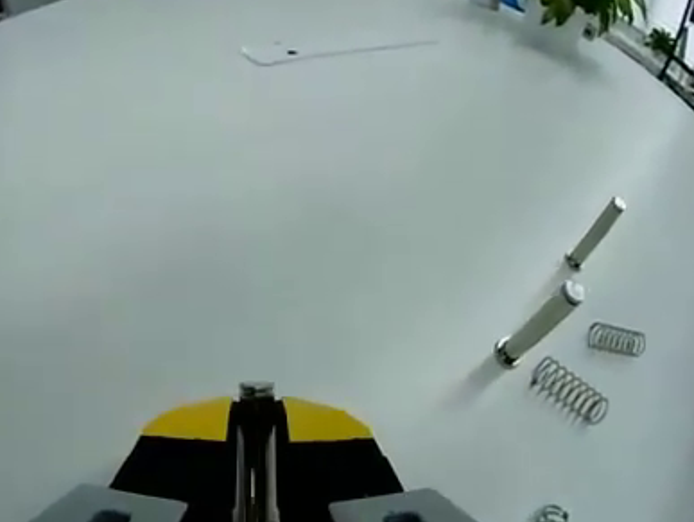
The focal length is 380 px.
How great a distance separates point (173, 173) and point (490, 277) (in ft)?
0.682

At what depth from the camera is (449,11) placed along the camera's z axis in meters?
0.664

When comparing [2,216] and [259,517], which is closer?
[259,517]

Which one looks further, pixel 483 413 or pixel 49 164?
pixel 49 164

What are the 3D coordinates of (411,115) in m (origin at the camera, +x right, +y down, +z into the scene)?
(0.061, -0.125, 0.316)

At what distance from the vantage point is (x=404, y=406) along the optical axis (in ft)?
0.527

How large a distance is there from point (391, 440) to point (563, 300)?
92 millimetres

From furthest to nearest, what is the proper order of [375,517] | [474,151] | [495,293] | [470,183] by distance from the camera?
1. [474,151]
2. [470,183]
3. [495,293]
4. [375,517]

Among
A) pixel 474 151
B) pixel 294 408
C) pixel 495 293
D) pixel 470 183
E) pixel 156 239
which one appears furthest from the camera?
pixel 474 151

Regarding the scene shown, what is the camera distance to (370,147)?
0.893ft

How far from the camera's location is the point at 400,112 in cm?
31.6

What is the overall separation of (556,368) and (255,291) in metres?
0.172

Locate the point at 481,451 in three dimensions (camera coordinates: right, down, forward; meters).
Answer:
(0.066, 0.087, 0.153)

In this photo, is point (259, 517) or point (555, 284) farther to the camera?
point (555, 284)

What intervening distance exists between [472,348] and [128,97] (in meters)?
0.326

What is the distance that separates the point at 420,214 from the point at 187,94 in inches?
8.61

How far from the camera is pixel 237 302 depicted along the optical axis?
175mm

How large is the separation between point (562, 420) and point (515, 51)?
24.83 inches

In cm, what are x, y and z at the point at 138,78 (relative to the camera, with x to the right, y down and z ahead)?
(-19.4, -17.7, 29.3)

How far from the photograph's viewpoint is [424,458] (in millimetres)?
147

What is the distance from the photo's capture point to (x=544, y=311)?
6.02 inches

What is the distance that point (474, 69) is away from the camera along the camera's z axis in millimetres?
435

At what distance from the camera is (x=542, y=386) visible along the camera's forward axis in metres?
0.178
